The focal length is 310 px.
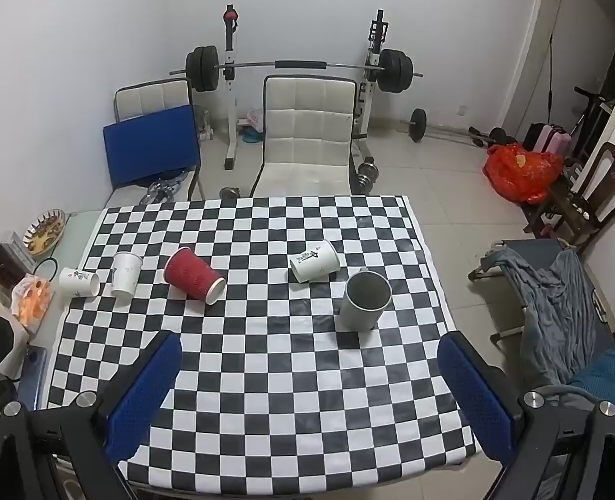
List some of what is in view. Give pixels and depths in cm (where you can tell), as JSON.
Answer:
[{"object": "white printed paper cup", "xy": [79, 283], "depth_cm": 56.1}, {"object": "checkered tablecloth", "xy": [272, 405], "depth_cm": 50.2}, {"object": "red ribbed paper cup", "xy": [193, 275], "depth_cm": 58.4}, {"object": "grey mug", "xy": [364, 298]}]

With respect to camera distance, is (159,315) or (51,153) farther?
(51,153)

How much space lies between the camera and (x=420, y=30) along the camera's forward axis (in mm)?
1890

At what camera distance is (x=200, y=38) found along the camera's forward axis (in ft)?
5.89

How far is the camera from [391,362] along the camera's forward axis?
56.3 centimetres

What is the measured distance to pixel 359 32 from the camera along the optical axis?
190.8 cm

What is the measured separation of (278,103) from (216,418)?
48.36 inches

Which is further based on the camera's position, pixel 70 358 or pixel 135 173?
pixel 135 173

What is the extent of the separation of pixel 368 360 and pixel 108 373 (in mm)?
529

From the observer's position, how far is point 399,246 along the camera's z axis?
2.461 ft

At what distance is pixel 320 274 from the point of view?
25.73 inches

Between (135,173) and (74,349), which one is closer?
(74,349)

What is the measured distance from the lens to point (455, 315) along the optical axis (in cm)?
145.0

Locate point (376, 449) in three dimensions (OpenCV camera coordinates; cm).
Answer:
(12.2, 35.2, 45.4)

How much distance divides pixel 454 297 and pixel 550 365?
0.66m

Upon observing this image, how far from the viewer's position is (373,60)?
186.1cm

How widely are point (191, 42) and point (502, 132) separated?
2816mm

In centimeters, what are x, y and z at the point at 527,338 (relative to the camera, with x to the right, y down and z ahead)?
(97.9, 39.8, 108.0)
